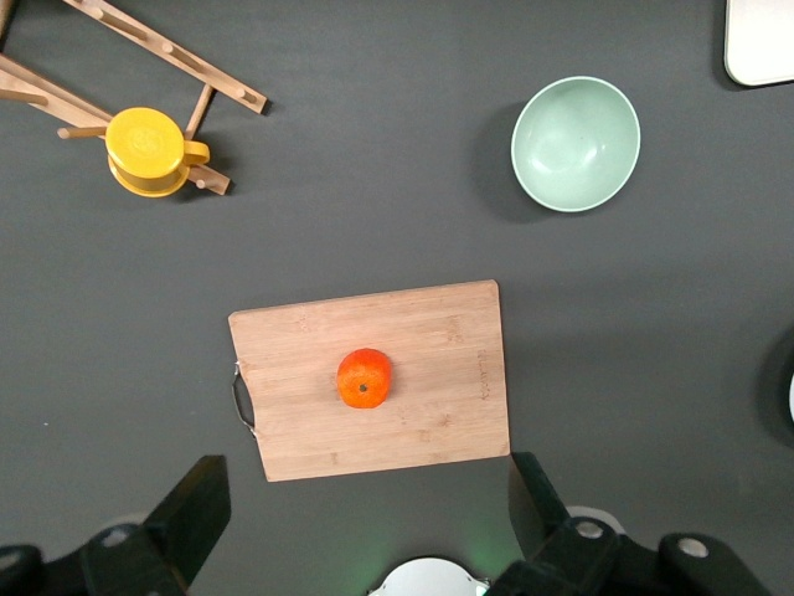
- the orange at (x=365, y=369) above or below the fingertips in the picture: Above
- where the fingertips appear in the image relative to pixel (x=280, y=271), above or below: Below
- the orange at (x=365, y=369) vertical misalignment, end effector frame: Down by 5 cm
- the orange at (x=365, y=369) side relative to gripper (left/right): Left
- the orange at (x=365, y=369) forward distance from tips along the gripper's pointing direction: 38 cm
